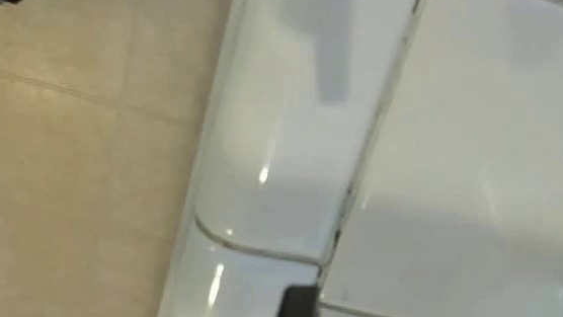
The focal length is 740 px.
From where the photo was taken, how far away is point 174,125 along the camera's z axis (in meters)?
1.321

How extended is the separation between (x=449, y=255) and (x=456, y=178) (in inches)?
1.09

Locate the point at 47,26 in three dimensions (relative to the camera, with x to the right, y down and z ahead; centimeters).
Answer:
(-36.3, -20.4, 126.1)

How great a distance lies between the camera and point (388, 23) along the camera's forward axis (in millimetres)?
203

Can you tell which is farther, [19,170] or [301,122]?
[19,170]

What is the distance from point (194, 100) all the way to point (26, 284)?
0.499m

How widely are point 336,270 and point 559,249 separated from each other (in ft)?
0.239

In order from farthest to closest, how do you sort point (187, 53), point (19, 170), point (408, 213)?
point (19, 170), point (187, 53), point (408, 213)

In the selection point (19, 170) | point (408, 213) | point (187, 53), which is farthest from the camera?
point (19, 170)

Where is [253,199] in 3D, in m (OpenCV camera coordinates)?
(-0.008, 0.012, 0.227)

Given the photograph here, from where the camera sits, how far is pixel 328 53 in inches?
8.16

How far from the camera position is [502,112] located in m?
0.212

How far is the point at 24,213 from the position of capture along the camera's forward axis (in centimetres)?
140.0

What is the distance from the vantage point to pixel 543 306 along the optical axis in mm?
240

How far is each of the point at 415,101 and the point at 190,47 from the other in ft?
3.546

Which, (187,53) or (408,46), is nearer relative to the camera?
(408,46)

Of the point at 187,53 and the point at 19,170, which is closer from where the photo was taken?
the point at 187,53

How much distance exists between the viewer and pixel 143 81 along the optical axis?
50.82 inches

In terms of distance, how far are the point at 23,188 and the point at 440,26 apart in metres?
1.281

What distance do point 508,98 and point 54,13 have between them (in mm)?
1139

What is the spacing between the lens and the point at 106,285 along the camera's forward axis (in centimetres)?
146.0

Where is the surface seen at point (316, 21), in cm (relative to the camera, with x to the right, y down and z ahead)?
(1.0, -3.6, 20.4)

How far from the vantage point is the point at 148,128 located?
52.16 inches
